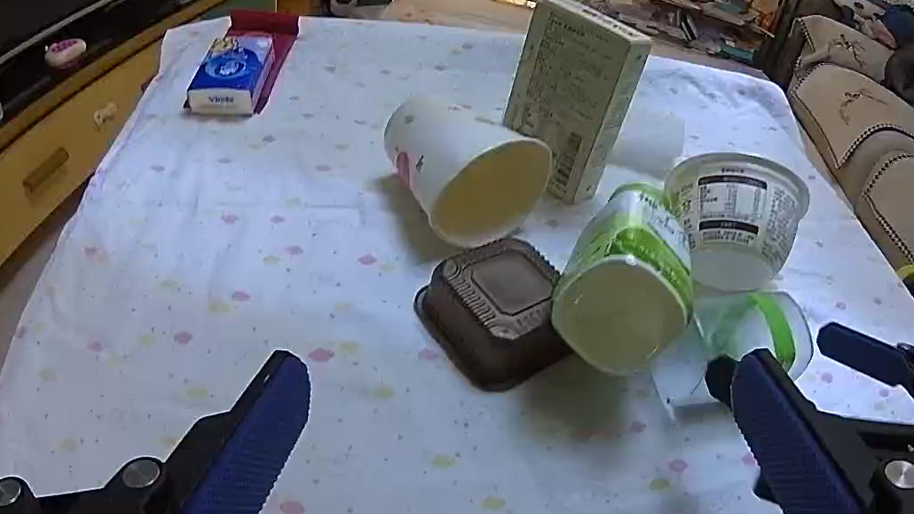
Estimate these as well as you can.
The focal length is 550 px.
If someone dragged the dark plastic tray at (x=492, y=308) to the blue tissue pack, would that drag bring the object closer to the camera or farther from it?
Options: farther | closer
Answer:
farther
I need the image direction: is the blue tissue pack up or down from the tipped paper cup in this shot?
Options: down | up
Answer:
up
Hey, how would you shift the dark plastic tray at (x=492, y=308) so it ends up where the tipped paper cup at (x=466, y=178) is? Use the camera's left/right, up/down and forward/back.
Options: 1cm to the left, 6cm down, 4cm forward | 1cm to the left, 6cm up, 4cm forward
Answer:
1cm to the left, 6cm up, 4cm forward
Which way must the upright pale green carton at (x=578, y=93) move to reach the blue tissue pack, left or right?
Options: left | right
Answer:
left
